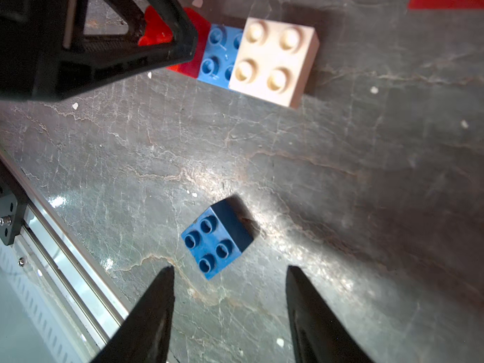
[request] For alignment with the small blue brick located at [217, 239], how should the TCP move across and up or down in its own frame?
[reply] The gripper should go 0.007 meters to the left and 0.022 meters down.
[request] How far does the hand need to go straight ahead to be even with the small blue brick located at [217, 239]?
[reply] 0.043 meters from the fingertips.
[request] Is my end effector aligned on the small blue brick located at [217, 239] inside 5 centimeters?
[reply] yes
